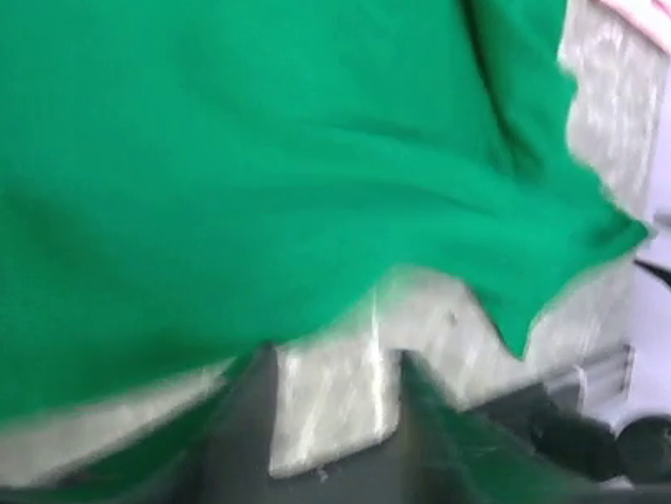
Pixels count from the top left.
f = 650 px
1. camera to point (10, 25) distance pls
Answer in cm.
21.3
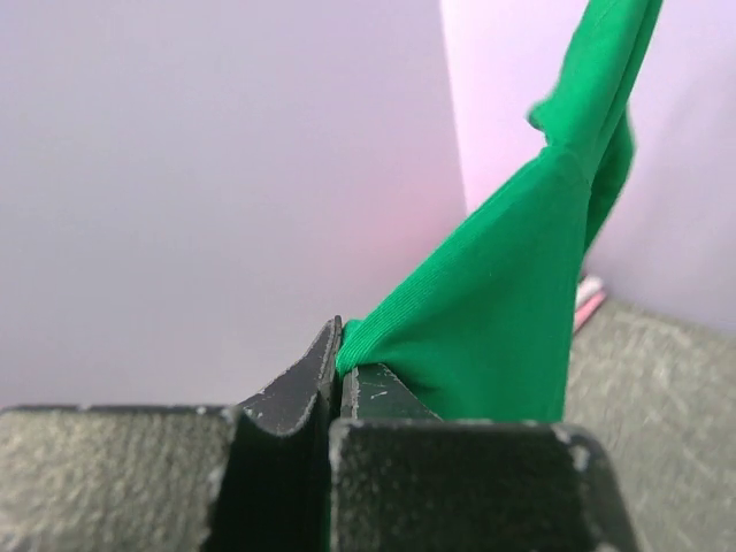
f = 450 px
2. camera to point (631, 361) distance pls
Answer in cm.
73.8
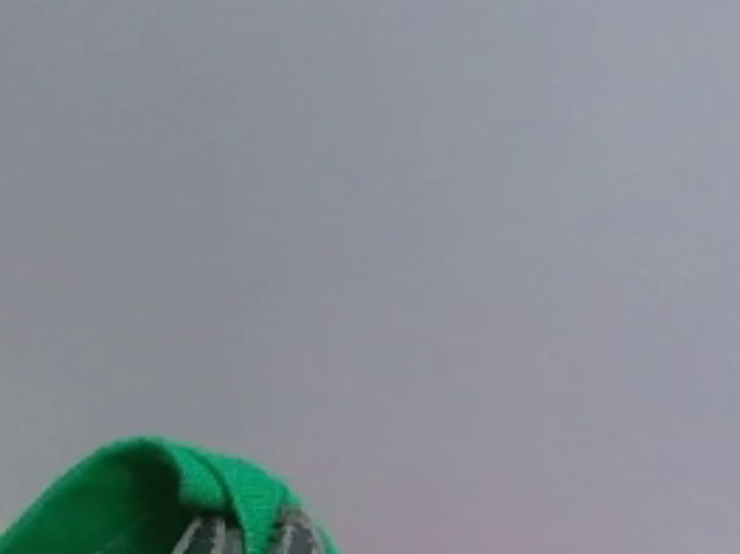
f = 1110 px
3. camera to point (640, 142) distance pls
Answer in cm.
71.3
